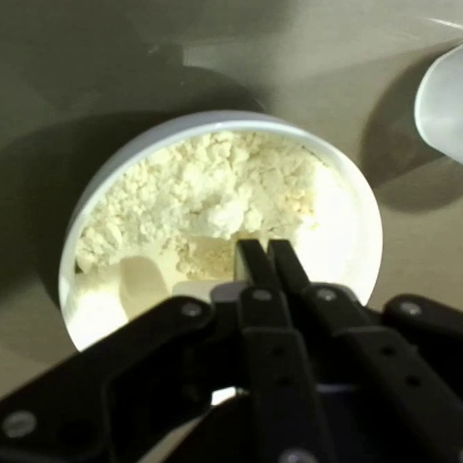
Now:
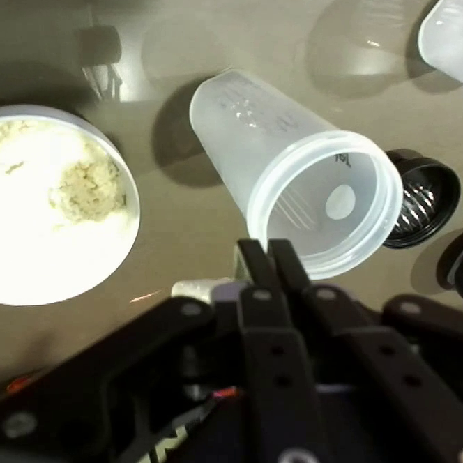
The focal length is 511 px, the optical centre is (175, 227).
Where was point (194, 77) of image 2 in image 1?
[424, 53]
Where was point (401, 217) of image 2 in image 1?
out of view
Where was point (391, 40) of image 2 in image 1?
out of view
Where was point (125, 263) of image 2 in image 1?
hidden
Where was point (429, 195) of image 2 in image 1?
out of view
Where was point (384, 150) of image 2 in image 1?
out of view
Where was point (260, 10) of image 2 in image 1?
out of view
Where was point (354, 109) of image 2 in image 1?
out of view
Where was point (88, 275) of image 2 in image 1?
hidden
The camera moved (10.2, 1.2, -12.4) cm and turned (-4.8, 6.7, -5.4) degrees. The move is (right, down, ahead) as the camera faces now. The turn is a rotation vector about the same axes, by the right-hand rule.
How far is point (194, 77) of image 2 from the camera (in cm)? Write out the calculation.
Match in image 1: (424, 53)
Lens distortion: small
Without the rotation = (424, 53) rotated by (4.8, -6.7, 5.4) degrees = (377, 35)
Disparity in x = 377 - 194 = 183 px
Pixels from centre = 377 - 175 = 202 px
Depth = (focal length * move right - pixels from centre * move ahead) / disparity = (511 * 10.2 - 202 * (-12.4)) / 183 = (5212.2 - (-2504.8)) / 183 = 7717 / 183 = 42.2 cm
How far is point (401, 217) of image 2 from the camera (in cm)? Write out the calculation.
Match in image 1: out of view, so can't triangulate
Depth by eye ~ 50.8 cm
